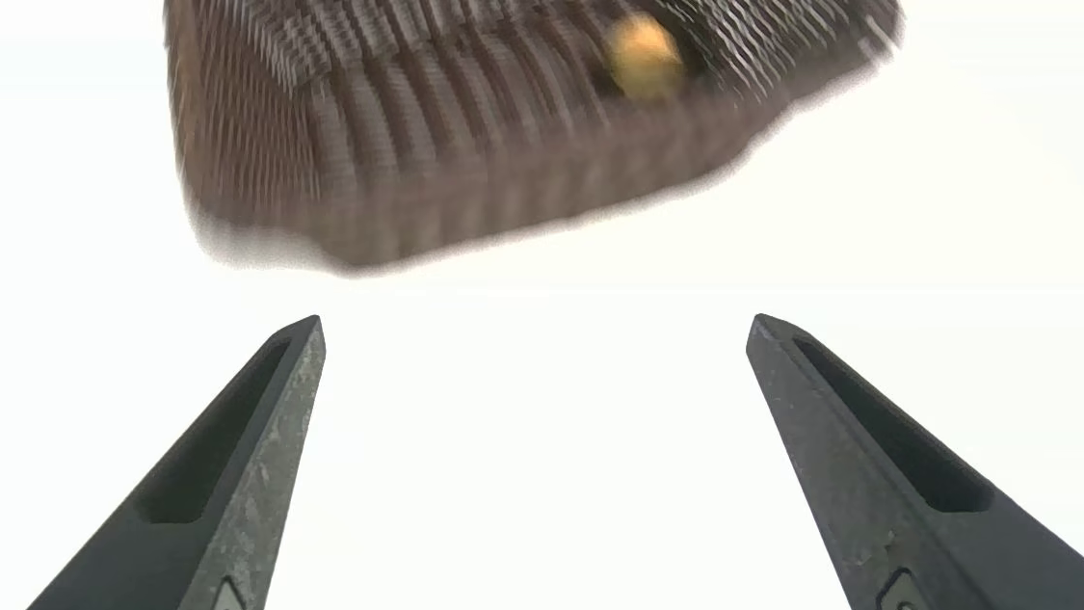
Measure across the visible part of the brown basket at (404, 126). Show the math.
Actual span ≈ 27.0 cm
Opposite edges: (175, 132), (757, 132)
Span in pixels = 757 - 175 = 582 px
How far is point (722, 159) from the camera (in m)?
0.331
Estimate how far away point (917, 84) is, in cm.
36.4
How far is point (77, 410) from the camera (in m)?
0.359
